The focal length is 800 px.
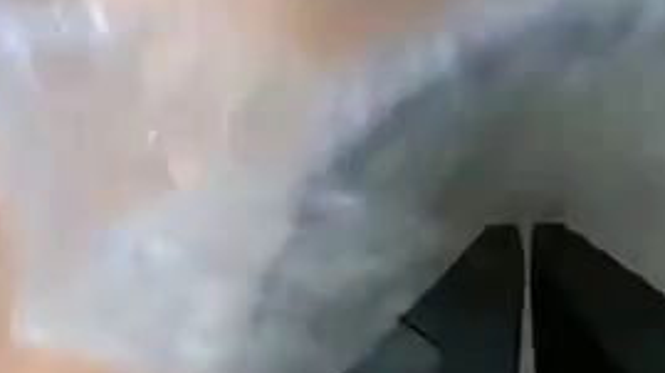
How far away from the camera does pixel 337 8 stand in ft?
0.652

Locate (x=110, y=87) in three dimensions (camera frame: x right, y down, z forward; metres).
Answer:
(-0.052, -0.024, 0.200)

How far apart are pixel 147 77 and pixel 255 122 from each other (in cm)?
2.8

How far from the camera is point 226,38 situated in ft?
0.655

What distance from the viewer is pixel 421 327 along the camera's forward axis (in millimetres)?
74

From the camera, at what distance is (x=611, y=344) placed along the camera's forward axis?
0.224 feet

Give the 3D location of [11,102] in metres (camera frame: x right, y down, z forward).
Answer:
(-0.075, -0.020, 0.201)

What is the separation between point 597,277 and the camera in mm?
83

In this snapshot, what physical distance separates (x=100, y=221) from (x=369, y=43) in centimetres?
7.6

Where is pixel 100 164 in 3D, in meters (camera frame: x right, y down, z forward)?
(-0.054, -0.006, 0.199)

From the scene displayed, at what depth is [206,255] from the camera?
7.68 inches

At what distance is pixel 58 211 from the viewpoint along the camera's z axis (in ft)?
0.650

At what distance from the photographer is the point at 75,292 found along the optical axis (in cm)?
19.6

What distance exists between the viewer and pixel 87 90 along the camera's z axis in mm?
200

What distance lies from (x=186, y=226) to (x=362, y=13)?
0.218 ft

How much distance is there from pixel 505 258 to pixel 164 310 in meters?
0.122
